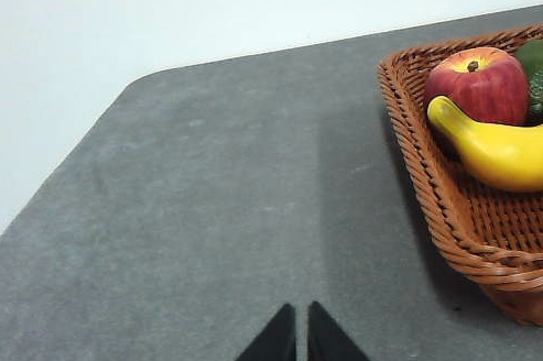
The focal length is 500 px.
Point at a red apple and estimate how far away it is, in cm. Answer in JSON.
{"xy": [484, 78], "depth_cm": 32.4}
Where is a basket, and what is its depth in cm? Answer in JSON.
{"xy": [481, 223], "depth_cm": 30.7}
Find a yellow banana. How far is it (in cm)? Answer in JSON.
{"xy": [540, 157], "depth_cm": 28.9}
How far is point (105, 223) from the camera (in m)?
0.401
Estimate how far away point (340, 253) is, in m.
0.321
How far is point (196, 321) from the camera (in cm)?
29.2
